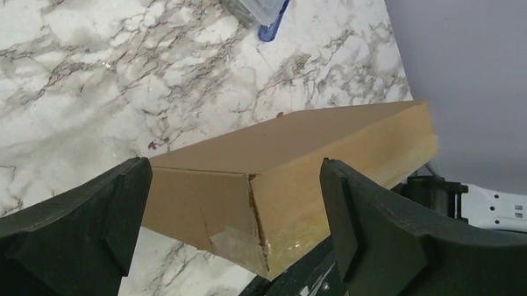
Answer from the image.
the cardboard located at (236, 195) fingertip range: 6 centimetres
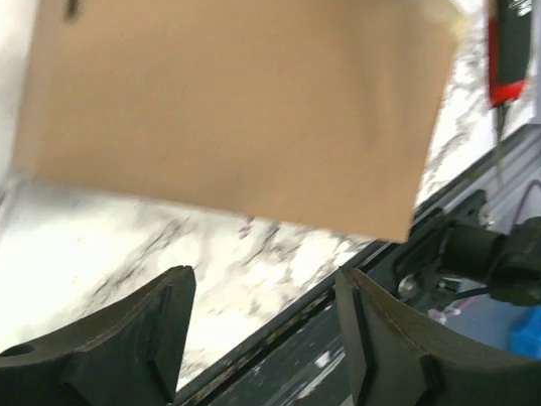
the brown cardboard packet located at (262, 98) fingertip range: 10 centimetres
